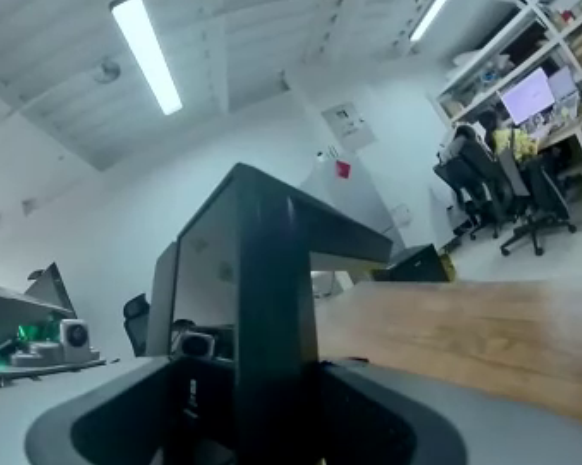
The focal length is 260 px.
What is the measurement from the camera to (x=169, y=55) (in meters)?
1.826

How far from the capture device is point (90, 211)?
2.396 meters

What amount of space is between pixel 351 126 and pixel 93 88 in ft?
8.905

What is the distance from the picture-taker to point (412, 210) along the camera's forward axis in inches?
115.67

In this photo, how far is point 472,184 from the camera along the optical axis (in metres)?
2.485

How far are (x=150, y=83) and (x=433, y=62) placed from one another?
4332 mm

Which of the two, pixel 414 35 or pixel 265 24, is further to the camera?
pixel 414 35

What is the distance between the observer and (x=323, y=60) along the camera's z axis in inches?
120.55

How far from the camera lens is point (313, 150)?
299.3cm

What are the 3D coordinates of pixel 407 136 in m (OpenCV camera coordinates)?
(1.508, -1.201, 3.139)

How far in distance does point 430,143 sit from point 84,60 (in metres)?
3.850

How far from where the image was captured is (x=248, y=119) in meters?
2.911

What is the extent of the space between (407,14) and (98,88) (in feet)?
12.846

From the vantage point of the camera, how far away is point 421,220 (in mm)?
2946

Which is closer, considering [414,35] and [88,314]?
[88,314]

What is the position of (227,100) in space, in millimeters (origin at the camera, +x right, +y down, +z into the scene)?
(-659, -1466, 2594)

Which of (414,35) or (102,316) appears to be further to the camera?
(414,35)

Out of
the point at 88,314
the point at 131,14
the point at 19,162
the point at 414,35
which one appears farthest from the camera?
the point at 414,35

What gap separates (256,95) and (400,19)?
2322mm

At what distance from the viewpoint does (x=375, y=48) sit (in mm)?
3410

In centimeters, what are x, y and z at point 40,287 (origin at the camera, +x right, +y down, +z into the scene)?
(-224.5, 52.1, 164.7)

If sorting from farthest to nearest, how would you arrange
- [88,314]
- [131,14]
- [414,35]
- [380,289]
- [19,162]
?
[414,35]
[88,314]
[19,162]
[131,14]
[380,289]

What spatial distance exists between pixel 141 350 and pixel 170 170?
191.9 centimetres
